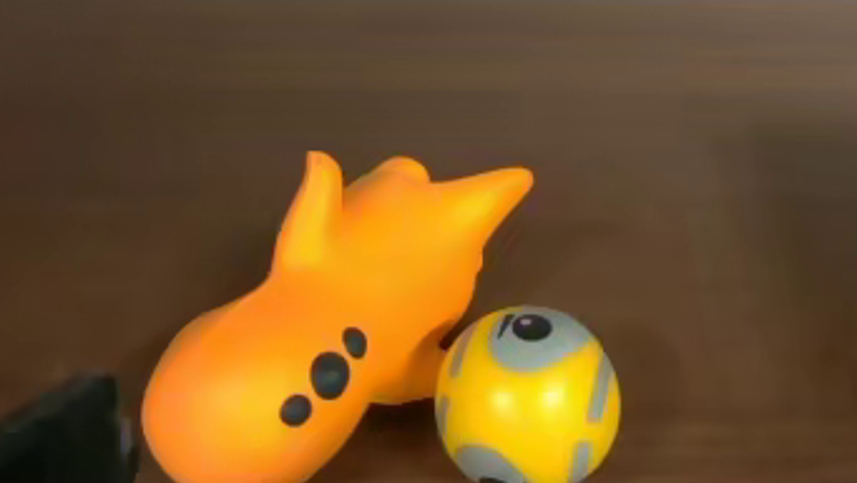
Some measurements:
How far does the hand need to go straight ahead to be even with the orange toy?
123 mm
In which direction and by how much should the end effector translate sideways to align with the orange toy?
63 mm left
What distance along the pointing axis separates the jaws from the yellow ball?
105 mm
